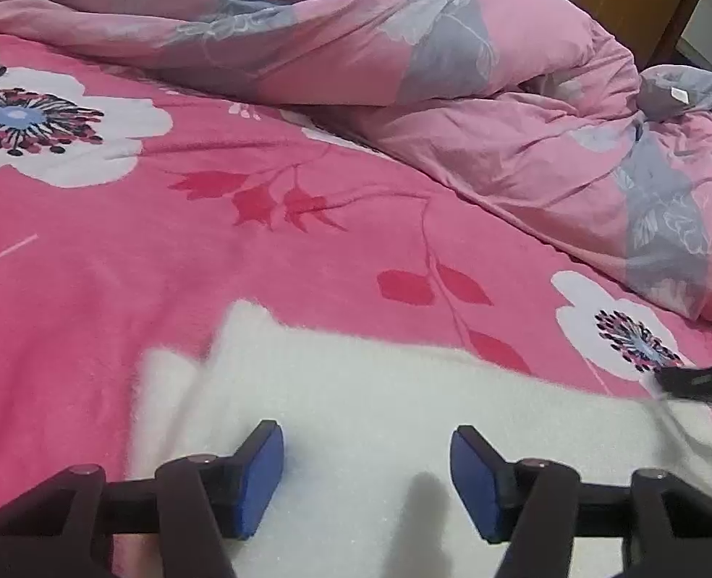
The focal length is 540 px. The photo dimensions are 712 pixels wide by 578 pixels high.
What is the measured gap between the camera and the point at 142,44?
0.475 meters

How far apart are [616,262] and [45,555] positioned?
0.665 meters

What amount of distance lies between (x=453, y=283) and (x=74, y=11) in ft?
1.606

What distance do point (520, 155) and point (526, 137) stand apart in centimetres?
3.9

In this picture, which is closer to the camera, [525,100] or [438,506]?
[438,506]

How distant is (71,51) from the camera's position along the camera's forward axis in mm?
473

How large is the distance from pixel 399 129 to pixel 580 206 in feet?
0.788

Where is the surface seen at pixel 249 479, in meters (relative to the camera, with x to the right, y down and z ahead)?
(-0.022, 0.039, 0.104)

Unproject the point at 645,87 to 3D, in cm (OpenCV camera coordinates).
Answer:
(50.6, -36.1, 80.7)

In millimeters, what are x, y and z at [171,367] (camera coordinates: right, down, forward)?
(-62, 26, 173)

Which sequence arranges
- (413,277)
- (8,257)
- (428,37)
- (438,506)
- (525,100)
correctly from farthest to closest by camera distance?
(525,100) → (428,37) → (413,277) → (8,257) → (438,506)

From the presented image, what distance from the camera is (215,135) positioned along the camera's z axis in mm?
438

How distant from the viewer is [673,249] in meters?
0.611

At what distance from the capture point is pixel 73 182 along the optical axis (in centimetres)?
29.1

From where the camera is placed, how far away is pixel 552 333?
416mm

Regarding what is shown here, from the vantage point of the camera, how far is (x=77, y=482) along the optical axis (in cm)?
8.6

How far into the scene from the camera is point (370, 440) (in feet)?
0.562

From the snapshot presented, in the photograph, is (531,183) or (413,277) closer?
(413,277)

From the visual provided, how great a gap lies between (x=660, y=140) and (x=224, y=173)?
73.4 centimetres

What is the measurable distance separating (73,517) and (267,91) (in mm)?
563

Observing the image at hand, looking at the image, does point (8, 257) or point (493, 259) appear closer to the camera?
point (8, 257)

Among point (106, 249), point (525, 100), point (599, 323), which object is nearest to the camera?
point (106, 249)

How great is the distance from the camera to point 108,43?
0.471 meters
